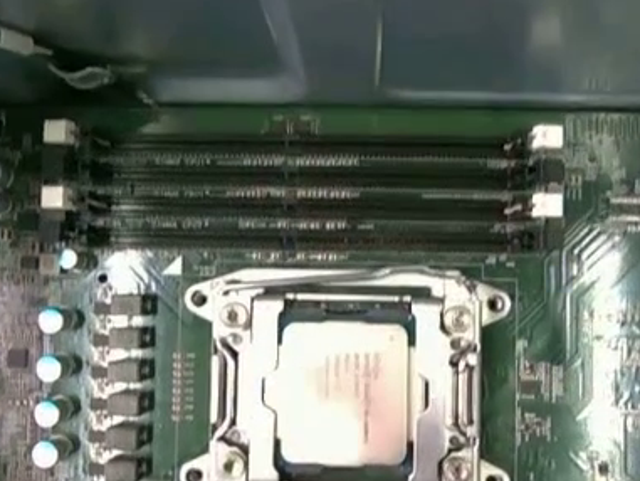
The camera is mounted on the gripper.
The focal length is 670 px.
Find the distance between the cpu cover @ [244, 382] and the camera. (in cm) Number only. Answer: 20.5
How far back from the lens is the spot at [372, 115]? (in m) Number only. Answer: 0.217
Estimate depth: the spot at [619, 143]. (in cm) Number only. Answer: 21.2
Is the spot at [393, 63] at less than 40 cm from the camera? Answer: yes
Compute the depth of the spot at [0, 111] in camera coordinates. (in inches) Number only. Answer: 8.9
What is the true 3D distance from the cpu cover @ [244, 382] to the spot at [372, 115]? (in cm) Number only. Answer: 9.4
